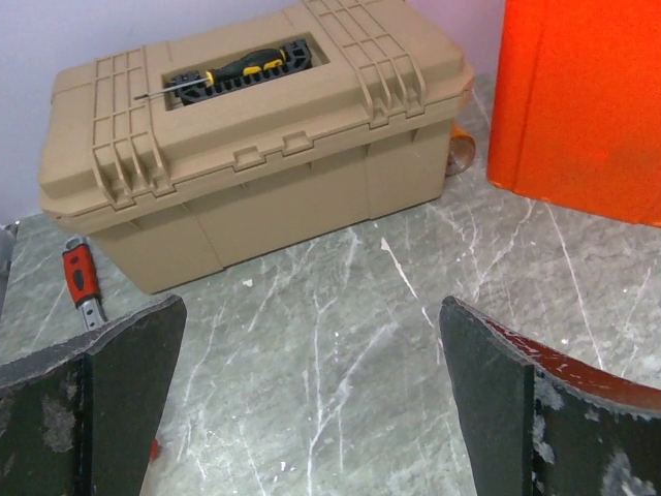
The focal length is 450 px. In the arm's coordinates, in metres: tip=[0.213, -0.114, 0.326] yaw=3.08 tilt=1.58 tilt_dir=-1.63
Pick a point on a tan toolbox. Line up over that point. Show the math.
Tan toolbox: pixel (245, 145)
Going straight down, the gripper lands: below the picture
Error right in the picture ≈ -0.093 m
Error up in the picture ≈ 0.267 m
Picture right, in the arm's axes = (cos(yaw), sin(yaw)) = (cos(3.08), sin(3.08)) = (-0.998, 0.062)
Picture up, in the arm's axes = (-sin(yaw), cos(yaw)) = (-0.062, -0.998)
Move = error right × picture right + error up × picture up = -0.093 × (-0.998, 0.062) + 0.267 × (-0.062, -0.998) = (0.076, -0.272) m
New position = tip + move = (0.213, -0.114) + (0.076, -0.272) = (0.289, -0.386) m
Distance to move = √(0.076² + (-0.272)²) = 0.282 m
Lined up to begin with (within 0.02 m)? 0.282 ≥ 0.02, so no
